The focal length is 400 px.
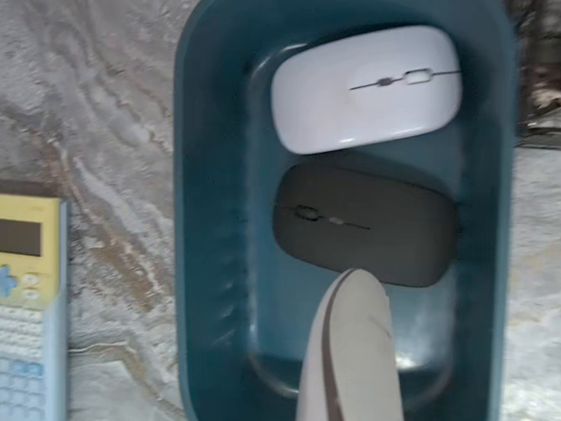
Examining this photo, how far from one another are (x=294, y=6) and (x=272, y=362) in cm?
20.8

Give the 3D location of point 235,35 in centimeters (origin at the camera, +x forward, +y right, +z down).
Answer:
(23.6, -2.3, -9.2)

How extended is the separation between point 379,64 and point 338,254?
4.06 inches

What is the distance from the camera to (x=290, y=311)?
273mm

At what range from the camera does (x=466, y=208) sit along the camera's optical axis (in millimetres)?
220

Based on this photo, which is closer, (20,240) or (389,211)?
(389,211)

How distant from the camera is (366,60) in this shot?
0.716 feet

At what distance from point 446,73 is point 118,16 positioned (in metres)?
0.224

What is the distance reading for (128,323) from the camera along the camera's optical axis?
1.033 feet

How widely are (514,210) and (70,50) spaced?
31.7 centimetres

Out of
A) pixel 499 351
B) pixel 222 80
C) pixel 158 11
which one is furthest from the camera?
pixel 158 11

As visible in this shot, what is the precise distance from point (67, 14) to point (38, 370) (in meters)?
0.237

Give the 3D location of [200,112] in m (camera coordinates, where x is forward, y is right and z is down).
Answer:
(0.230, -0.041, -0.050)

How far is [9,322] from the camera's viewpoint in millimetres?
325

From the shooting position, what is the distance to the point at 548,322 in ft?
0.730

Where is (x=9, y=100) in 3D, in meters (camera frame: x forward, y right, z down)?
(0.334, -0.193, -0.076)

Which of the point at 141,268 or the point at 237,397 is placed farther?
the point at 141,268

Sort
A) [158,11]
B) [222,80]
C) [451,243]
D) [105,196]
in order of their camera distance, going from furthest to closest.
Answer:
[105,196] → [158,11] → [222,80] → [451,243]

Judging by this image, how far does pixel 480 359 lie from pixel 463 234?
0.066 meters

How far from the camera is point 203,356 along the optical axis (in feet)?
0.794

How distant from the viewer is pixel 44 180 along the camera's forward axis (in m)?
0.329

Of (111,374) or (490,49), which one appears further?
(111,374)

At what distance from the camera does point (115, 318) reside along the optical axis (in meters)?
0.318
